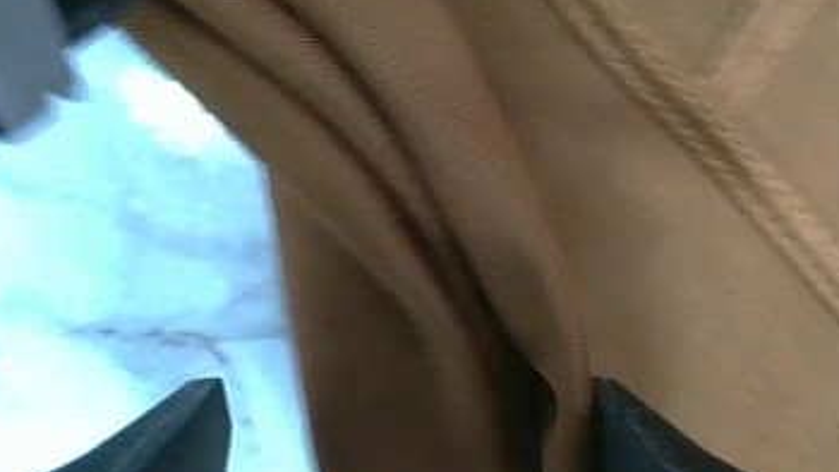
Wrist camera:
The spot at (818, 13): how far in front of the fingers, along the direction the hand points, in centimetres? Approx. 3.9cm.
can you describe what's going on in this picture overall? it's a close-up of brown cloth with deep folds and a raised stitched seam, filling most of the view. a pale, marble-like surface shows on the left, and dark gripper tips poke in at the bottom, with a blurry grey and black shape in the top left corner.
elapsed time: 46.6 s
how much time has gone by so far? 46.6 seconds
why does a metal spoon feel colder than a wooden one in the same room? metal conducts heat away from your hand faster than wood does, so it feels colder even at the same temperature.
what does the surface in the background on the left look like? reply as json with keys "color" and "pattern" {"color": "white and pale blue", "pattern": "marble-like with darker veins"}
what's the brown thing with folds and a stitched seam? a piece of brown fabric, maybe clothing
